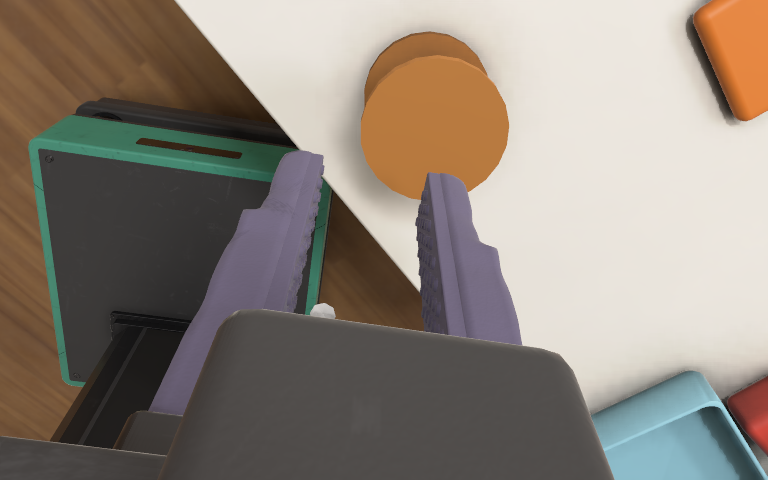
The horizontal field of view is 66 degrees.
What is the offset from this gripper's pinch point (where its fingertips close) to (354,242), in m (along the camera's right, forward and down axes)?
(-0.052, 0.944, 0.019)

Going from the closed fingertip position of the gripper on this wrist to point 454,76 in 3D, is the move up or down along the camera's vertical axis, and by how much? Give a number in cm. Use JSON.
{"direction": "up", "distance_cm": 4.4}

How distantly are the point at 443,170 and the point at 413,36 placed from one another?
6.2 centimetres

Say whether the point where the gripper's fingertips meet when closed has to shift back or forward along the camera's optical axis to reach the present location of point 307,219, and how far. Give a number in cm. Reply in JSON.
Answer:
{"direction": "back", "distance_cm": 3.6}

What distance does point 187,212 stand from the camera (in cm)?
80.9

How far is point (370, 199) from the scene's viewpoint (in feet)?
0.952

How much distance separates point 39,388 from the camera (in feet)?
4.264

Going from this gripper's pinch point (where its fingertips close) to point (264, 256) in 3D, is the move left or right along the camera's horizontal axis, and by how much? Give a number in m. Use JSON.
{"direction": "left", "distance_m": 0.019}

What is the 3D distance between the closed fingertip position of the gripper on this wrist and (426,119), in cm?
6.2

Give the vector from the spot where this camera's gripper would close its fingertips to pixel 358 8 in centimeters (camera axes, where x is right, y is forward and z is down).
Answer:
(-0.7, 7.8, -8.2)

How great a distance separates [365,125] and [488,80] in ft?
0.156

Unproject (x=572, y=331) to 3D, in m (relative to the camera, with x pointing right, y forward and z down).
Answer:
(0.106, 0.331, 0.052)

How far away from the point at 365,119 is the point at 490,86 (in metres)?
0.047

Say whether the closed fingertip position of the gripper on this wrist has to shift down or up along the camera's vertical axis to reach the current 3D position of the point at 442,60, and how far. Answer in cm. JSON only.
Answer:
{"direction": "up", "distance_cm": 4.9}

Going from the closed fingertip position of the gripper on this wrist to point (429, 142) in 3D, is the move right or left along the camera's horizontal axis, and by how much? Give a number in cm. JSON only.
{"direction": "right", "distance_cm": 2.1}

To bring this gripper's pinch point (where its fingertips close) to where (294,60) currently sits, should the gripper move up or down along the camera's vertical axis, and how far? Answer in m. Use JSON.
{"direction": "up", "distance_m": 0.064}

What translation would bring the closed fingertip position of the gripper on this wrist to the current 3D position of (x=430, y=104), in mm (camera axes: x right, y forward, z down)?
(21, 47, -35)

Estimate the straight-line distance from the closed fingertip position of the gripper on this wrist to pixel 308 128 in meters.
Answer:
0.115

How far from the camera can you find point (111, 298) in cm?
88.1

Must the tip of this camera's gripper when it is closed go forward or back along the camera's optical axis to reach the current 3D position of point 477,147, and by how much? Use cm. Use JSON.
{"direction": "forward", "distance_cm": 5.6}
